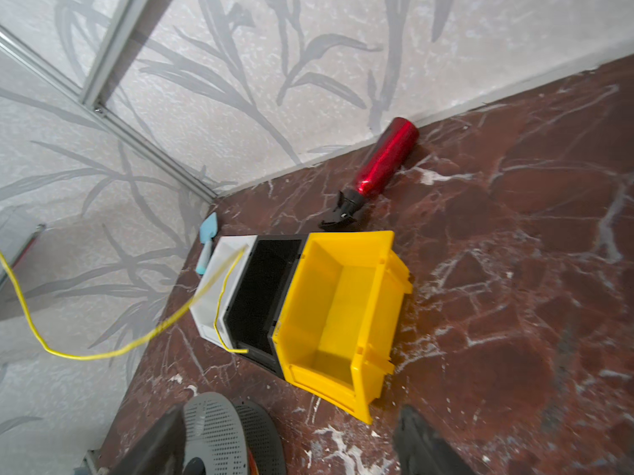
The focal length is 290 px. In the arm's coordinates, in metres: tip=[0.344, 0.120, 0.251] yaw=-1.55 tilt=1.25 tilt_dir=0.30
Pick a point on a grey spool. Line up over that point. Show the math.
Grey spool: pixel (225, 426)
Spot straight below the gripper: (471, 464)
Gap right in the picture: about -0.248 m
Gap up in the picture: about 0.047 m
Picture right, in the arm's axes = (cos(yaw), sin(yaw)) = (cos(-1.55), sin(-1.55)) = (0.021, -1.000)
Picture up, in the arm's axes = (-sin(yaw), cos(yaw)) = (1.000, 0.021)
Move = gap right * picture right + gap up * picture up = -0.248 * (0.021, -1.000) + 0.047 * (1.000, 0.021) = (0.042, 0.249) m
New position = tip + move = (0.344, 0.120) + (0.042, 0.249) = (0.386, 0.369) m
Distance to move = sqrt(0.042^2 + 0.249^2) = 0.253 m
Lined up before the move (within 0.02 m)? 0.253 >= 0.02, so no
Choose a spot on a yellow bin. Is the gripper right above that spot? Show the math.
Yellow bin: pixel (335, 331)
Spot straight below the gripper: (471, 464)
Gap right in the picture: about -0.113 m
Gap up in the picture: about 0.144 m
Picture right, in the arm's axes = (cos(yaw), sin(yaw)) = (cos(-1.55), sin(-1.55)) = (0.021, -1.000)
Picture up, in the arm's axes = (-sin(yaw), cos(yaw)) = (1.000, 0.021)
Move = gap right * picture right + gap up * picture up = -0.113 * (0.021, -1.000) + 0.144 * (1.000, 0.021) = (0.142, 0.116) m
New position = tip + move = (0.344, 0.120) + (0.142, 0.116) = (0.486, 0.236) m
Distance to move = sqrt(0.142^2 + 0.116^2) = 0.183 m
Lined up (within 0.02 m)? 0.183 >= 0.02, so no
